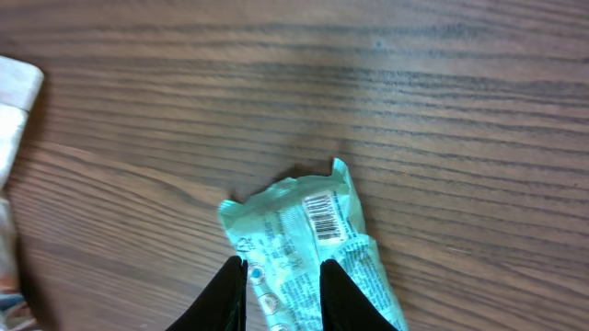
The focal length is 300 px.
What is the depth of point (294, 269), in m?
0.167
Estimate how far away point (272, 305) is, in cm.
17.1
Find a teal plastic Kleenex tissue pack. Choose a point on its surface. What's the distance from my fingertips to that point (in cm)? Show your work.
Where the fingertips would meet: at (291, 273), depth ≈ 9.5 cm
Teal plastic Kleenex tissue pack: at (295, 228), depth ≈ 16.4 cm
Forward = object depth − fingertip depth = 16.4 − 9.5 = 6.9 cm
Right of the fingertips ≈ 0.2 cm
Down from the fingertips ≈ 0.0 cm
Straight-line distance = √(forward² + right² + down²) = √(6.9² + 0.2² + 0.0²) = 6.9 cm
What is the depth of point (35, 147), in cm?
19.7
